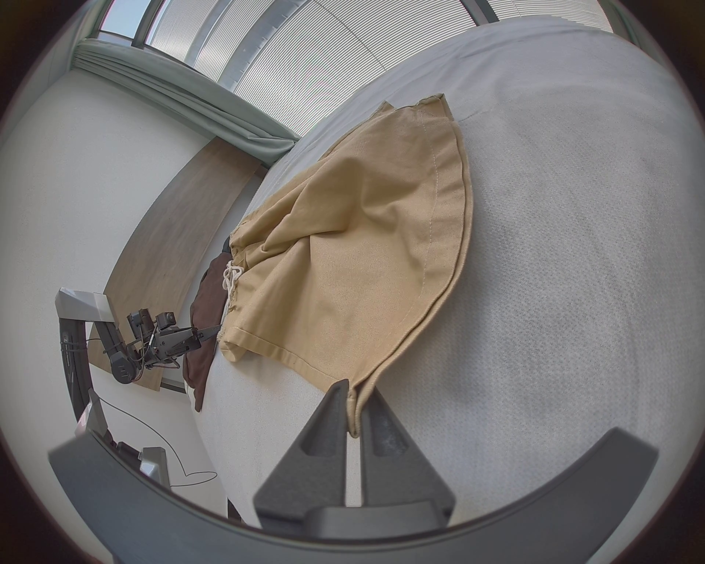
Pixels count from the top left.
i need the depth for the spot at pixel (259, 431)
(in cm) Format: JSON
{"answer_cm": 14.7}

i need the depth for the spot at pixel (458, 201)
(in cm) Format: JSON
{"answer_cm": 9.1}

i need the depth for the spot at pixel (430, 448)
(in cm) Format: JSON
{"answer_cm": 6.5}

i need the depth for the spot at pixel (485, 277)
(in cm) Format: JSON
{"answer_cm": 8.1}

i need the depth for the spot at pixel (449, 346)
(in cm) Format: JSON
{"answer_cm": 8.1}

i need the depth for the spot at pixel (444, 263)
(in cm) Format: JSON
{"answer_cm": 8.7}

